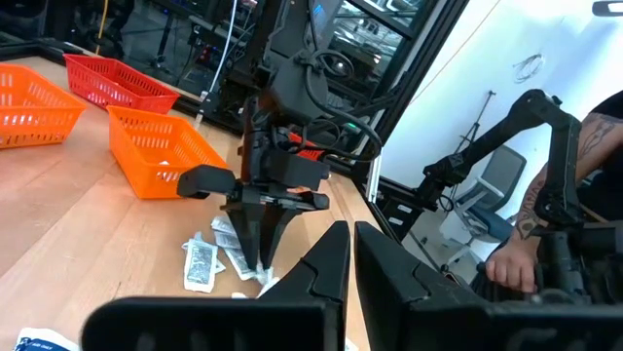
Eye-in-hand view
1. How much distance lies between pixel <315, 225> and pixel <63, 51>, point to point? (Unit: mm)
about 652 millimetres
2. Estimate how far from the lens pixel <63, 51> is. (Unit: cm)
about 66.2 centimetres
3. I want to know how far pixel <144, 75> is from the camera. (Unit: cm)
about 62.3 centimetres
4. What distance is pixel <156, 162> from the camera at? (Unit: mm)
about 474 millimetres
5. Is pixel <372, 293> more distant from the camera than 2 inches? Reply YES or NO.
YES
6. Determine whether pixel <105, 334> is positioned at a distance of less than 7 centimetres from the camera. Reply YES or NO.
YES
